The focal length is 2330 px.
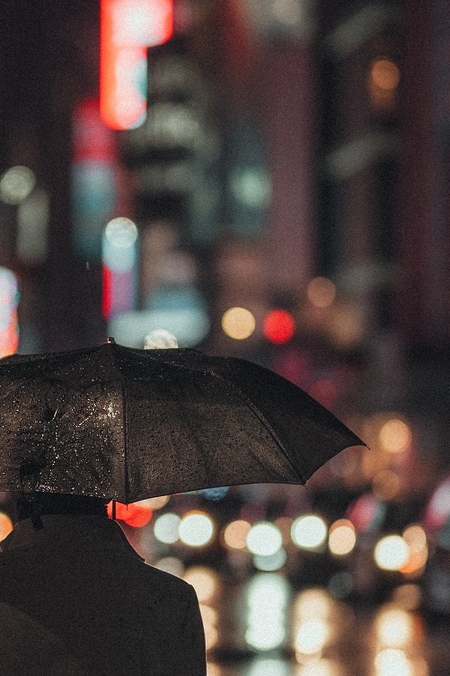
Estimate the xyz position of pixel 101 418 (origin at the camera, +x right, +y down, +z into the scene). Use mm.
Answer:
(-255, 165, 4779)

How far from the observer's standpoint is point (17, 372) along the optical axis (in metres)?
4.99

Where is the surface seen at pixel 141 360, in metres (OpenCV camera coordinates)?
(-0.18, 0.05, 5.04)

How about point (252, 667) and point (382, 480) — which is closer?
point (252, 667)

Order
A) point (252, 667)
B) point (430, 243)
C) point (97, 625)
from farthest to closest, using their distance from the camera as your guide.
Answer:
point (430, 243)
point (252, 667)
point (97, 625)

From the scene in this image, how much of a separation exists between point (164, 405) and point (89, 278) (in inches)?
131

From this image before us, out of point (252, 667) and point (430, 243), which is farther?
point (430, 243)

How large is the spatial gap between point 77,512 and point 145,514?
56.0 m

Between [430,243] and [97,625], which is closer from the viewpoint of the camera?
[97,625]

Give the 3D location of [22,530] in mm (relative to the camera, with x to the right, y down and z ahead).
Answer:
(-393, 373, 4498)

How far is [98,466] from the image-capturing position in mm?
4663

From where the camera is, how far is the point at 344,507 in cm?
4190

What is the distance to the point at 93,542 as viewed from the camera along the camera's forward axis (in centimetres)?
447

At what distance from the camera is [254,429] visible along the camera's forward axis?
16.7ft

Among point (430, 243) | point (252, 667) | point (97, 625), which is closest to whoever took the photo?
point (97, 625)

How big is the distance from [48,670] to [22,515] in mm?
368

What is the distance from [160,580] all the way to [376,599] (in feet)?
98.1

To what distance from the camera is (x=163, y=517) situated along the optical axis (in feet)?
158

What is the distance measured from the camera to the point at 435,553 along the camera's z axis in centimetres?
2948

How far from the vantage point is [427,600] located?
3086 cm

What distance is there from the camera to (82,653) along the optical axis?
4399 millimetres

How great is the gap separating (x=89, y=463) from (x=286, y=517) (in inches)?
1491

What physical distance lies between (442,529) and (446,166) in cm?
4531
